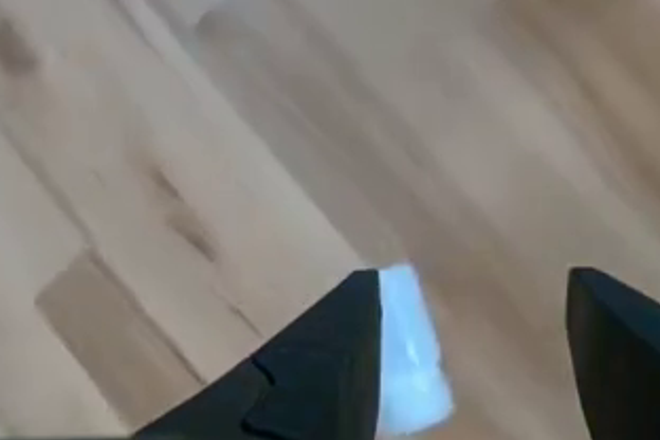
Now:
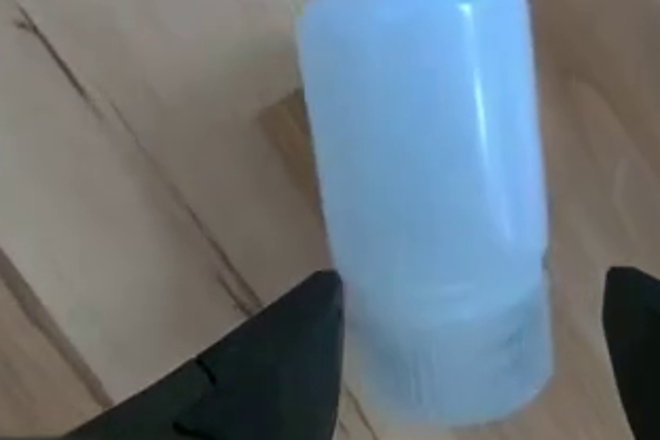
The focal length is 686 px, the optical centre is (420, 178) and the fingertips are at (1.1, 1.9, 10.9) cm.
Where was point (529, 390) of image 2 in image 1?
[449, 404]
